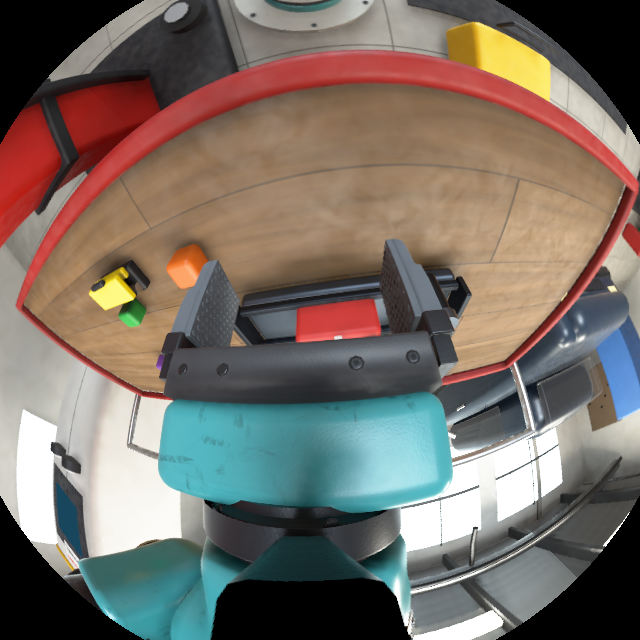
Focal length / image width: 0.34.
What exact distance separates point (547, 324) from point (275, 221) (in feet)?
2.37

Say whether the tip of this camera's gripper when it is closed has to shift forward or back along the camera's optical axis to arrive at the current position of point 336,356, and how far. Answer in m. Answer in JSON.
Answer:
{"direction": "back", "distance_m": 0.062}

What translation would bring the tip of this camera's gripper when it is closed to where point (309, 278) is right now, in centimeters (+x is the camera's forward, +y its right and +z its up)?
(15.7, -0.3, 2.6)

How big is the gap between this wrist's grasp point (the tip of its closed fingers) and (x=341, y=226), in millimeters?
122

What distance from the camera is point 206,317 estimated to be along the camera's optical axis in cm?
10.1

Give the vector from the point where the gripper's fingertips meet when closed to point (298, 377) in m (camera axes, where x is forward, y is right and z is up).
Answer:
(-0.065, 0.004, -0.046)

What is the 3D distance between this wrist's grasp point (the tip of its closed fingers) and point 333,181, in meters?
0.12

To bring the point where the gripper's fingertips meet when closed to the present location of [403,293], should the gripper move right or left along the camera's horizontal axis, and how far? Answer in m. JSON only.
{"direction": "right", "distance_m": 0.046}

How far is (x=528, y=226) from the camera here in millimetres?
191

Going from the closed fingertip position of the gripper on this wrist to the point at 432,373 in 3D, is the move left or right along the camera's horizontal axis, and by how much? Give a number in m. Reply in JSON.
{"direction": "right", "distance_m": 0.044}

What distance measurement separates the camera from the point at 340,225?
0.722 ft

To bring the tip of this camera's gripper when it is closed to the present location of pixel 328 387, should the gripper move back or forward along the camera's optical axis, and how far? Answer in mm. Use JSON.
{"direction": "back", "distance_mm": 67}

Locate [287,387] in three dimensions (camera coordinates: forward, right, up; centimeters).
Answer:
(6.1, -0.9, -2.0)

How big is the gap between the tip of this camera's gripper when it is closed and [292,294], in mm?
154

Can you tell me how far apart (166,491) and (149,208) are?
5.527ft

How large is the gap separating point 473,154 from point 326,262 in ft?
0.70

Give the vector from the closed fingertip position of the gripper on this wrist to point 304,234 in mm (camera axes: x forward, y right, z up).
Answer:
(101, -7, 65)

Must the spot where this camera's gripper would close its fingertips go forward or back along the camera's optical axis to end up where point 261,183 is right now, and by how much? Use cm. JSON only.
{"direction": "forward", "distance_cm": 4.8}

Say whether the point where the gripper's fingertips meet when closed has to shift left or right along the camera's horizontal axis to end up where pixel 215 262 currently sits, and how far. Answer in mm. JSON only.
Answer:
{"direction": "left", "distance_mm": 50}

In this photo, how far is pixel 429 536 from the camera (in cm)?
261.2
